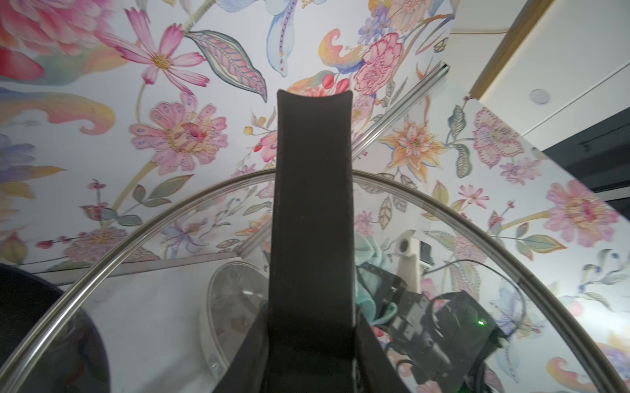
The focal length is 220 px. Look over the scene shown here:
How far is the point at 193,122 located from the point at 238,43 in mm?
132

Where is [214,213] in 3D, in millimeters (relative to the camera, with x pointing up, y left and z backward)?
(-54, 257, -583)

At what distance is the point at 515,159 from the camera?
65.8 cm

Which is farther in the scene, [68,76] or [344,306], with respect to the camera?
[68,76]

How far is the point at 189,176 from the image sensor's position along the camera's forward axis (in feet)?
1.399

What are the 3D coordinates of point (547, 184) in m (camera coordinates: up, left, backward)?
(0.020, -0.669, -0.627)

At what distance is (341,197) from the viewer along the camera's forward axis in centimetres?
8.5

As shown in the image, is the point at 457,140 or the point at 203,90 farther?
the point at 457,140

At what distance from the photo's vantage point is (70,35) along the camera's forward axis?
0.656ft

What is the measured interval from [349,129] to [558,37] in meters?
2.266

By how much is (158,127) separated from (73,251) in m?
0.263

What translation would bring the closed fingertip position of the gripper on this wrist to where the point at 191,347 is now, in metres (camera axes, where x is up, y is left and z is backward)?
(-0.245, 0.244, -0.349)

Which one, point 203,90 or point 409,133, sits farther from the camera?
point 409,133

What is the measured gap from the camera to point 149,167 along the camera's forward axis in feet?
1.171

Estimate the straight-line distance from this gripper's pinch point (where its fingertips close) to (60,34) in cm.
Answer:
30.5

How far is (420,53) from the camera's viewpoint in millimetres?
619

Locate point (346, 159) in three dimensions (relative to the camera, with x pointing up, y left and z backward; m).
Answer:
(0.012, -0.014, -0.091)

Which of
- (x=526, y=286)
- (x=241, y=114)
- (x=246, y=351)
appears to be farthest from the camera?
(x=241, y=114)

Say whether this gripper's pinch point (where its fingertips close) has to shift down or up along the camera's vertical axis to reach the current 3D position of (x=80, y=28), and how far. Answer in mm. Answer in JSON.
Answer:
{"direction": "up", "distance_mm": 190}

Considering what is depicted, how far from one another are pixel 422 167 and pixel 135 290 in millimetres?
814

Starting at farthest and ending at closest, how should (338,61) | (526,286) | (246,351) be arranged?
(338,61)
(526,286)
(246,351)

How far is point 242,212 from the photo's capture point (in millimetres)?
666

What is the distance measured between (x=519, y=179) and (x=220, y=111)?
81.7 centimetres

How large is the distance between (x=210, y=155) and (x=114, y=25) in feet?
0.732

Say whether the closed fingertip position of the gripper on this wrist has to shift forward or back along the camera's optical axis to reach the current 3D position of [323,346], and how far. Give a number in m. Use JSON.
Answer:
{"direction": "back", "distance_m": 0.022}

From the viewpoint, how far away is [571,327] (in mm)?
117

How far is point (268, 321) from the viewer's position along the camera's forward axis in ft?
0.248
